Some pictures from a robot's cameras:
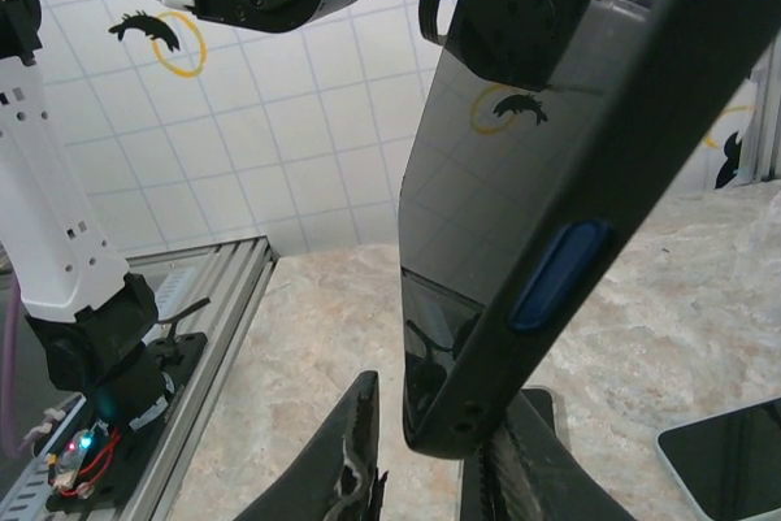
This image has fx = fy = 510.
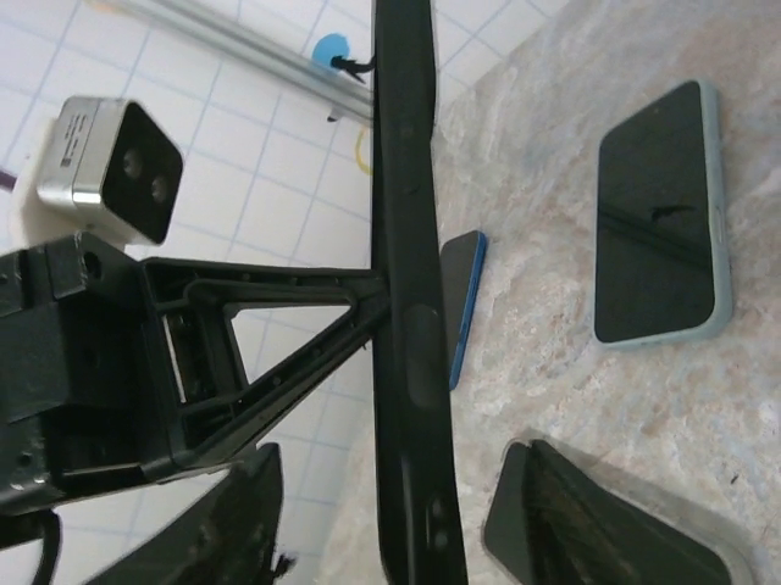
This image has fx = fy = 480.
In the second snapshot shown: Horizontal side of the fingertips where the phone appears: right
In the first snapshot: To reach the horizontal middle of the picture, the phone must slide left.
